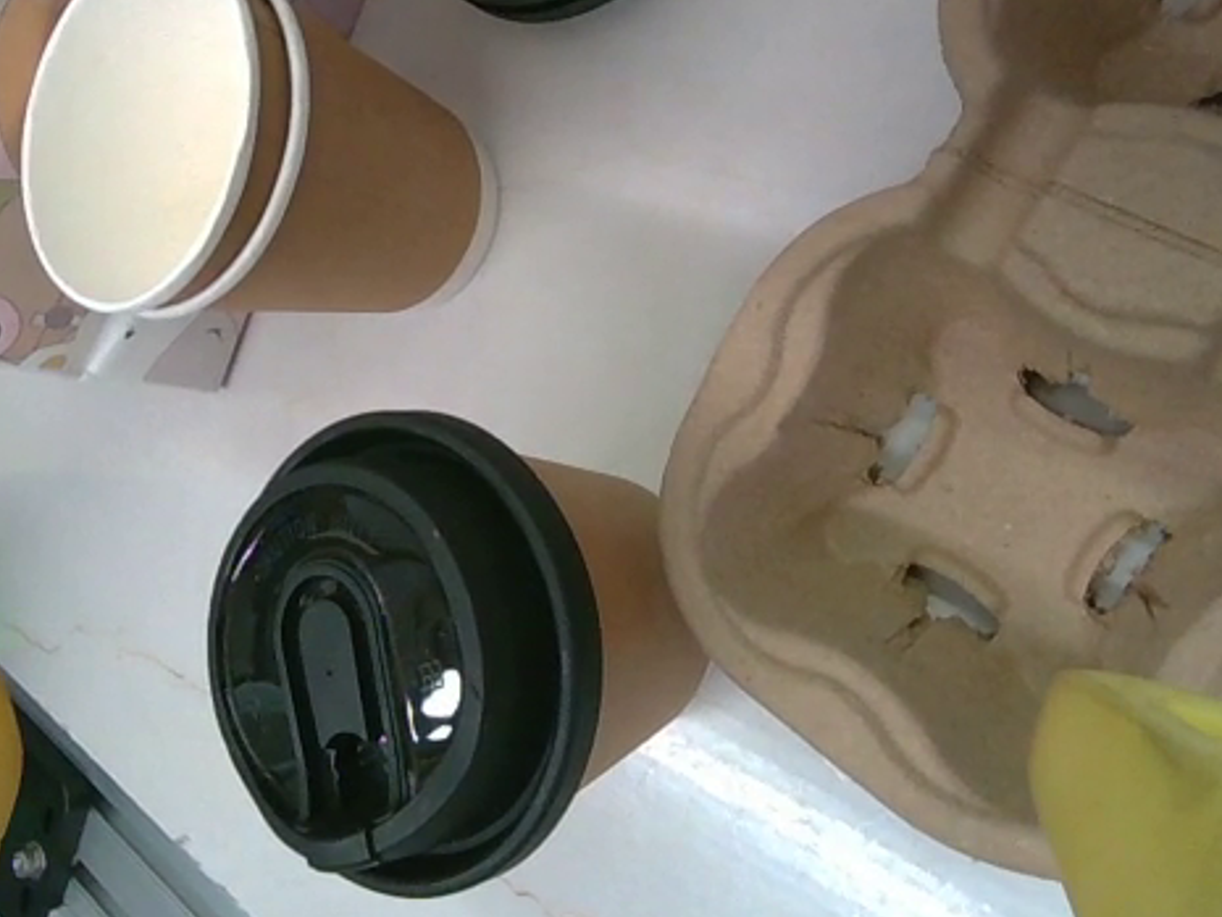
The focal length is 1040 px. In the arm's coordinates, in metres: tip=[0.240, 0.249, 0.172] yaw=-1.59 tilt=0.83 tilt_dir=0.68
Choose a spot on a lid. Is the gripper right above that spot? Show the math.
Lid: pixel (406, 642)
Going straight down, the gripper lands at: (922, 602)
Error right in the image ≈ -0.064 m
Error up in the image ≈ -0.004 m
Image right, in the arm's axes = (cos(yaw), sin(yaw)) = (cos(-1.59), sin(-1.59)) = (-0.019, -1.000)
Image up, in the arm's axes = (-sin(yaw), cos(yaw)) = (1.000, -0.019)
Move = error right · image right + error up · image up = -0.064 · (-0.019, -1.000) + (-0.004) · (1.000, -0.019) = (-0.003, 0.064) m
New position = tip + move = (0.240, 0.249) + (-0.003, 0.064) = (0.237, 0.313) m
Length of the move = √((-0.003)² + 0.064²) = 0.064 m
Lined up (within 0.02 m)? 0.064 ≥ 0.02, so no
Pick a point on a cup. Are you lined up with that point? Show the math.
Cup: pixel (219, 156)
Going straight down, the gripper lands at: (922, 602)
Error right in the image ≈ -0.119 m
Error up in the image ≈ 0.092 m
Image right, in the arm's axes = (cos(yaw), sin(yaw)) = (cos(-1.59), sin(-1.59)) = (-0.019, -1.000)
Image up, in the arm's axes = (-sin(yaw), cos(yaw)) = (1.000, -0.019)
Move = error right · image right + error up · image up = -0.119 · (-0.019, -1.000) + 0.092 · (1.000, -0.019) = (0.094, 0.117) m
New position = tip + move = (0.240, 0.249) + (0.094, 0.117) = (0.334, 0.366) m
Length of the move = √(0.094² + 0.117²) = 0.150 m
Lined up (within 0.02 m)? 0.150 ≥ 0.02, so no
